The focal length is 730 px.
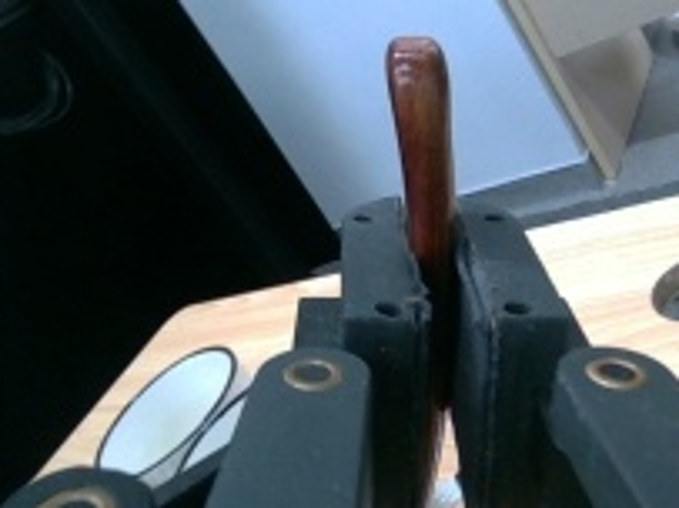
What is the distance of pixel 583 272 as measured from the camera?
16.49 inches

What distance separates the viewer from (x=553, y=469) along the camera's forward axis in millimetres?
73

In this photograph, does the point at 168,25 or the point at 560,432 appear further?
the point at 168,25

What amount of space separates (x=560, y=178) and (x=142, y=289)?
992 mm

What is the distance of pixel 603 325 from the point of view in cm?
37.4

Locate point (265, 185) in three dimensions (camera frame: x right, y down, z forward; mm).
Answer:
(-172, -164, 1724)

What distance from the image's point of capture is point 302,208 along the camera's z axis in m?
1.737

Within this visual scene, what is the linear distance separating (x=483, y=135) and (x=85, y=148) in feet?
2.972

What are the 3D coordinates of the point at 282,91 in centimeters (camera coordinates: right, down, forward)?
(-14.4, -41.6, 184.5)

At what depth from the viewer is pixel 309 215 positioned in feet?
5.712

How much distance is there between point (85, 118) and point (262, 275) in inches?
21.68

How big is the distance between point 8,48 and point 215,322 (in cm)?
112.1

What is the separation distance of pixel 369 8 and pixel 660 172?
2.387 ft

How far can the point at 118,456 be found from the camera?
376 millimetres

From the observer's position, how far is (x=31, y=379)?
4.829 feet

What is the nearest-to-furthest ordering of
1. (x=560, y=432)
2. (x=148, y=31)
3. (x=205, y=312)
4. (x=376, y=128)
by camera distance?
(x=560, y=432), (x=205, y=312), (x=148, y=31), (x=376, y=128)

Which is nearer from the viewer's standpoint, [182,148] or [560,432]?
[560,432]

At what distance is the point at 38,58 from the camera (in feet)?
5.117

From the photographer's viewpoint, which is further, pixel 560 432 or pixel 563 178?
pixel 563 178

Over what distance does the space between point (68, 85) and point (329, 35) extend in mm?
596

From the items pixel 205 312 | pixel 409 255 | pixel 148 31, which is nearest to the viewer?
pixel 409 255

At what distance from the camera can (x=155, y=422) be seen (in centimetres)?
39.4

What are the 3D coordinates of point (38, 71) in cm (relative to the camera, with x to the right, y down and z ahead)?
(-64.6, -39.4, 156.0)
